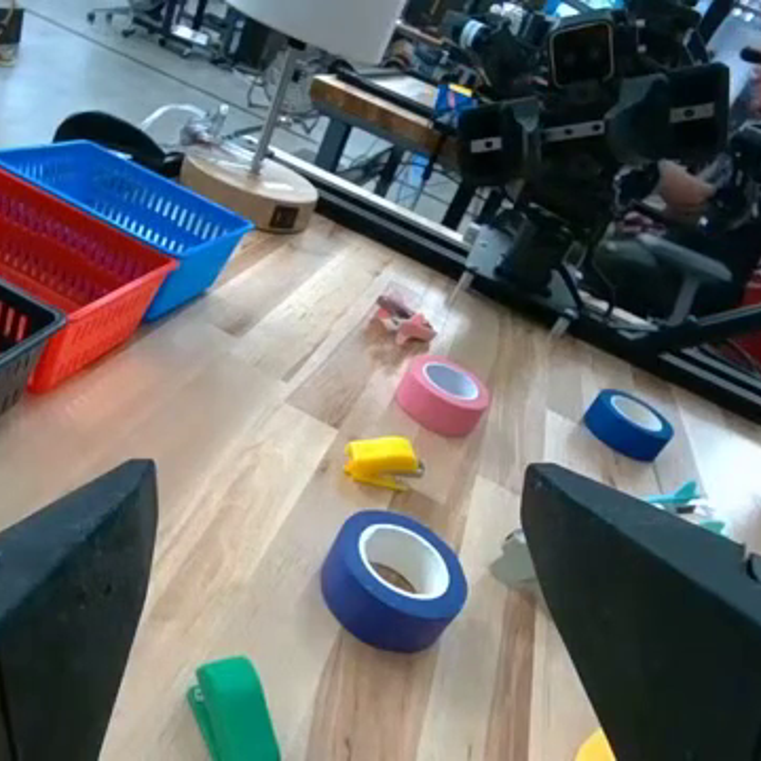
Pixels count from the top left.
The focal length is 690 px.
### Suppose we store range-from-camera for the pink tape roll at 442,392 and the blue tape roll at 392,616. Which gets the maximum of the two ranges, the blue tape roll at 392,616 or the pink tape roll at 442,392?
the pink tape roll

### Adding atmospheric haze in post, where far objects fade toward gray, which of the blue tape roll at 392,616 or the pink tape roll at 442,392 would keep more of its original color?
the blue tape roll

### Rotate this image 180 degrees: would the blue tape roll at 392,616 then appear lower than the pink tape roll at 442,392?
no

